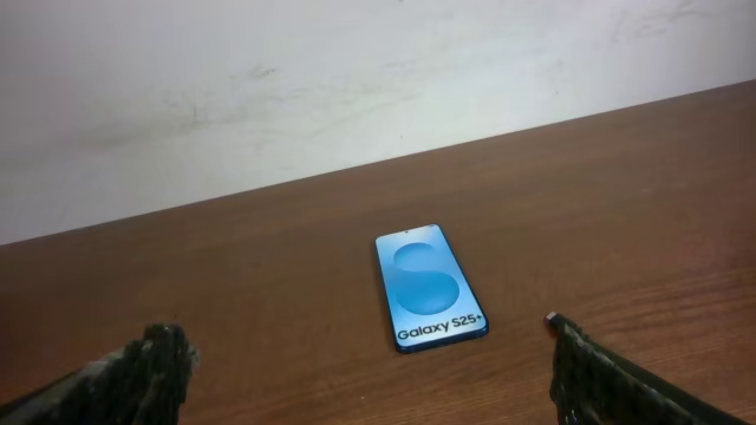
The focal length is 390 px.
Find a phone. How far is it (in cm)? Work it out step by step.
Location: (437, 314)
Edges: (386, 296), (465, 278)
Apparent size = √((465 - 386)² + (296 - 278)²) = 81 px
Physical size ≈ 7.2 cm
Depth = focal length · physical size / apparent size = 390 · 7.2 / 81 = 34.7 cm
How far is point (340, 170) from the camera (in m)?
0.630
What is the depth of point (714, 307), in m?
0.285
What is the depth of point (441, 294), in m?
0.335
